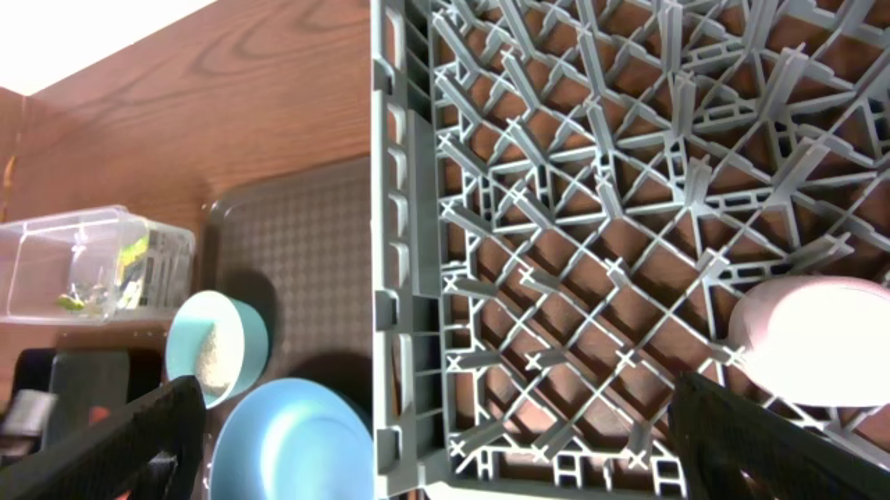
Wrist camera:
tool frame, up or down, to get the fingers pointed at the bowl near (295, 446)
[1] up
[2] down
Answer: [2] down
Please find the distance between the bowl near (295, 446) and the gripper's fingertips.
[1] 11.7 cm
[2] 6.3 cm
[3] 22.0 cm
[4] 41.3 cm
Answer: [4] 41.3 cm
